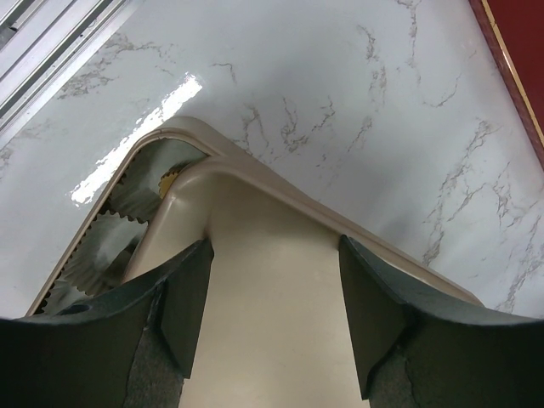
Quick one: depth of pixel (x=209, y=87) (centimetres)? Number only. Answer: 19.4
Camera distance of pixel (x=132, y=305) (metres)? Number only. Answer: 0.076
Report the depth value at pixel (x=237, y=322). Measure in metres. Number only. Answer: 0.176
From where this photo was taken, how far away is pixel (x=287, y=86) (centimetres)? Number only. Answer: 20.0
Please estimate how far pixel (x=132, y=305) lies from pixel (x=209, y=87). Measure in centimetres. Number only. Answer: 15.0
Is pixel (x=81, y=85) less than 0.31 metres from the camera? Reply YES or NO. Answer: YES
